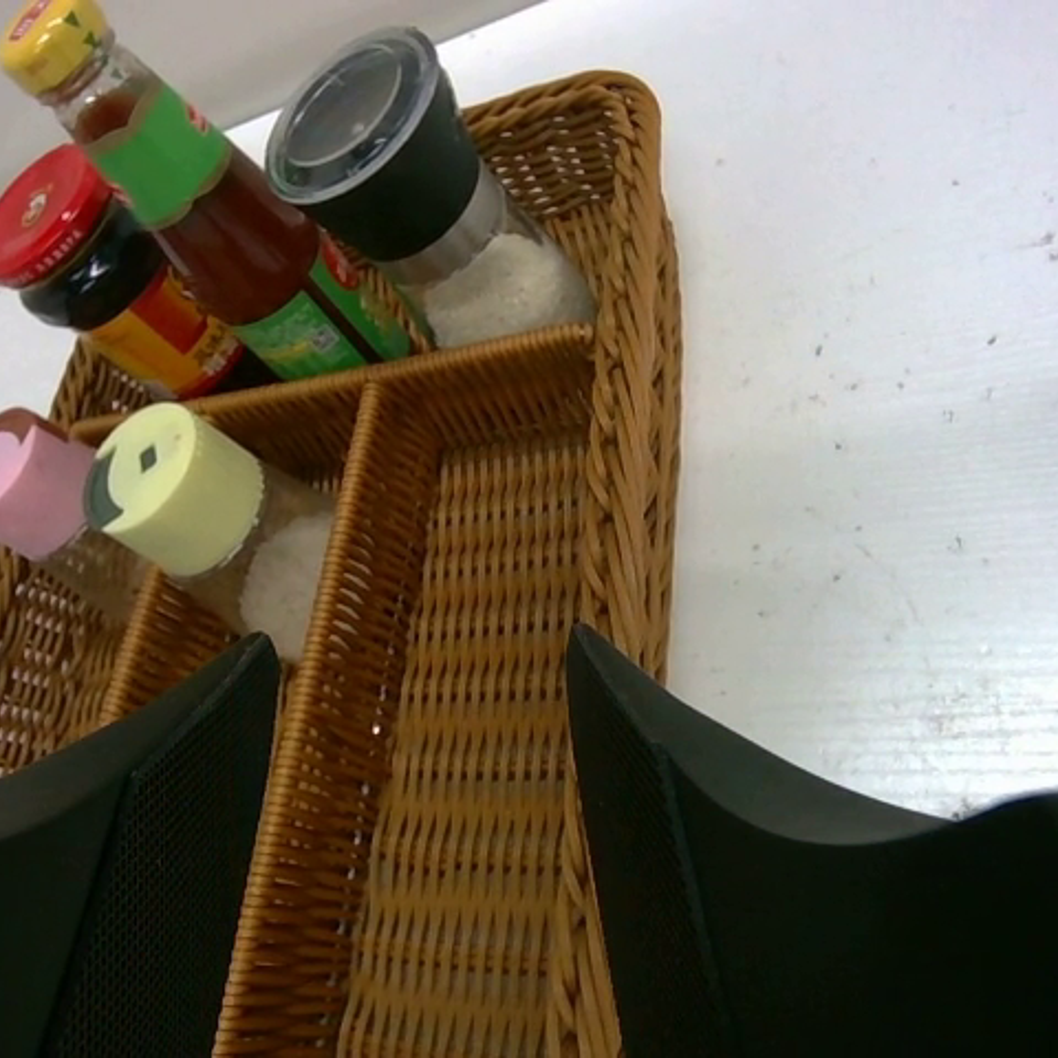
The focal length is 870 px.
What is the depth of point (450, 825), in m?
0.29
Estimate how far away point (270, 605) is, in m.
0.30
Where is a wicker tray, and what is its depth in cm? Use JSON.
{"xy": [417, 920], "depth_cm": 27.7}
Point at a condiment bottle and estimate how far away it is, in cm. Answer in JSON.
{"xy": [256, 263], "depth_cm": 30.0}
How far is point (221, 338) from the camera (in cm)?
37.2
